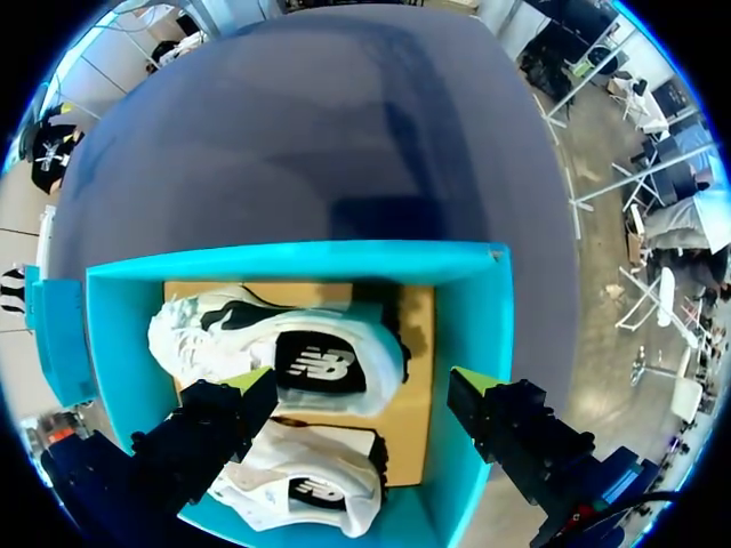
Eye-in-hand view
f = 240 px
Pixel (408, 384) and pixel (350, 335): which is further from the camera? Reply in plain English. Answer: My answer is pixel (408, 384).
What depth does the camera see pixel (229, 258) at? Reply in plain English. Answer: I'd estimate 118 millimeters.
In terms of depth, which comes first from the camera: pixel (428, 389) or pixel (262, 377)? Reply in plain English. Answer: Should be pixel (262, 377).
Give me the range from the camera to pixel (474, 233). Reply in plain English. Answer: Its depth is about 255 millimeters.
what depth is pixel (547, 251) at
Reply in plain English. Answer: The camera is 252 millimeters from pixel (547, 251).
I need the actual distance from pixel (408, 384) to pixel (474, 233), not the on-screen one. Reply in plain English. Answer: approx 186 millimeters
